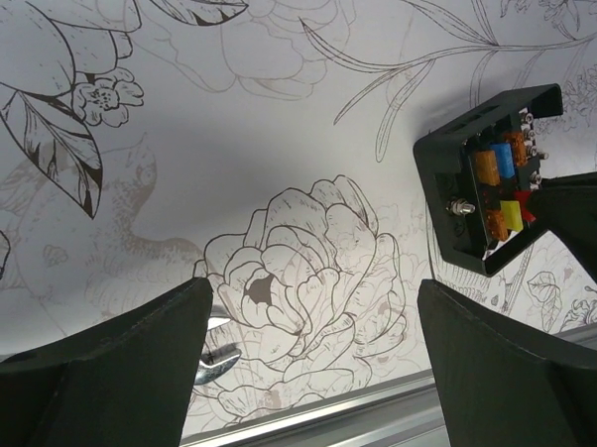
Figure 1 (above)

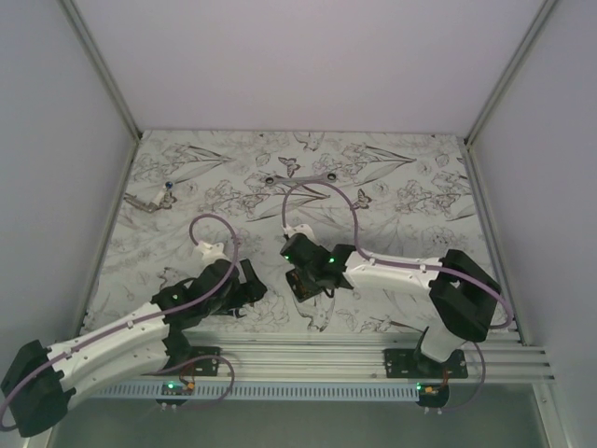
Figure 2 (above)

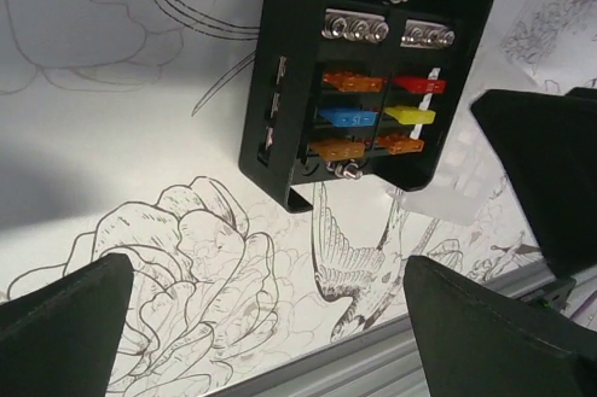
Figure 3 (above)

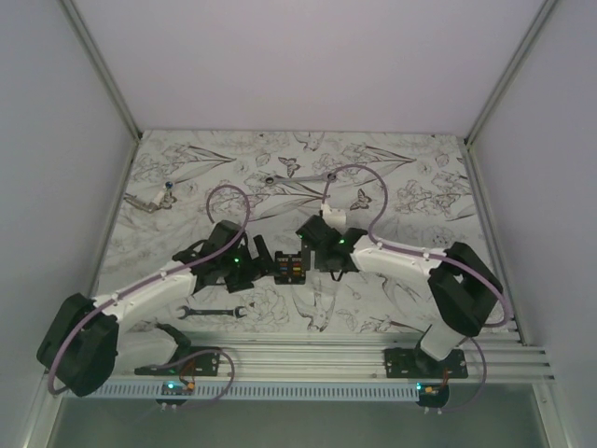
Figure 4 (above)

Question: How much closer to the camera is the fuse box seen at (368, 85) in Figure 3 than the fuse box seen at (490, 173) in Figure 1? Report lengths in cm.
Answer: 3.7

